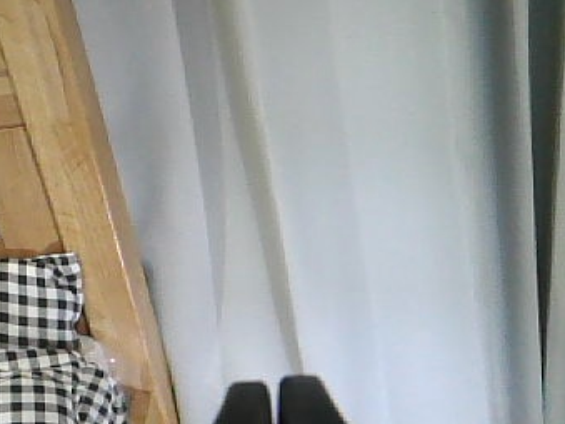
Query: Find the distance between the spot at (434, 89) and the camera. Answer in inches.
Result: Roughly 35.4 inches.
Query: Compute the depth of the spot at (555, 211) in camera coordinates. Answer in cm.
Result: 106.3 centimetres, roughly.
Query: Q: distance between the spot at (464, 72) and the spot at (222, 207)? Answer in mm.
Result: They're about 314 millimetres apart.
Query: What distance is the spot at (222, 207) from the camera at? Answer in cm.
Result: Somewhere near 97.9 centimetres.
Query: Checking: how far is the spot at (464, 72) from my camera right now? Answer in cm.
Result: It's about 89.4 centimetres away.
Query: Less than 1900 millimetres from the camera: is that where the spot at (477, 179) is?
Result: yes
